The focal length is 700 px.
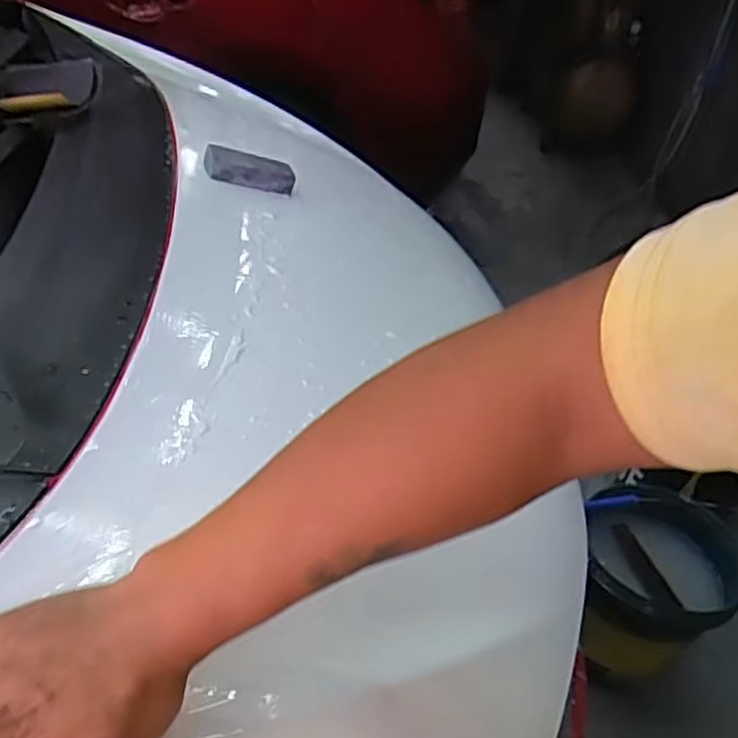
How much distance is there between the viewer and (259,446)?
0.55 metres

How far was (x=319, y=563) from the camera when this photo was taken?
337mm

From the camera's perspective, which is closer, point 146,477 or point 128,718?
point 128,718

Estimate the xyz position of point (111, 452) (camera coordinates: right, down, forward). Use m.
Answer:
(-0.189, 0.061, 0.482)

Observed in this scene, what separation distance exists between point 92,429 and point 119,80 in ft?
2.53

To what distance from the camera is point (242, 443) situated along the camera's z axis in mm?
549

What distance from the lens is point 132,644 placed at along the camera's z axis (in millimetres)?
322

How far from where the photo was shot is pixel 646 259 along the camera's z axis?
1.023 ft

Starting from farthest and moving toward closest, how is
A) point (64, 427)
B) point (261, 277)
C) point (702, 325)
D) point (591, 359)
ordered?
point (261, 277), point (64, 427), point (591, 359), point (702, 325)

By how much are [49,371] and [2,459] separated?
0.323 feet

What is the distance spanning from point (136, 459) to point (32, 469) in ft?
0.24

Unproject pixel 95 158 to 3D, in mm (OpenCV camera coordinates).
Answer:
(-334, -247, 840)

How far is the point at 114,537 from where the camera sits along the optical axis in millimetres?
441

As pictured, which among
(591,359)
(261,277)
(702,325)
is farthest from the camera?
(261,277)

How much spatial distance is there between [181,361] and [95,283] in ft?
0.42

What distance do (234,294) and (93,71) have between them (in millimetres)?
455

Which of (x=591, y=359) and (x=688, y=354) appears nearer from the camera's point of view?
(x=688, y=354)

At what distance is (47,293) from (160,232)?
195mm

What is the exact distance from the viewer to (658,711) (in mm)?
1511

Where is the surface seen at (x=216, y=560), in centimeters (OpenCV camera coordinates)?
(-7.8, 9.7, 33.6)

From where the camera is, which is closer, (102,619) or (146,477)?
(102,619)

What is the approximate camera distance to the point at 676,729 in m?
1.48

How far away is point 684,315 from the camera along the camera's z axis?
0.29m
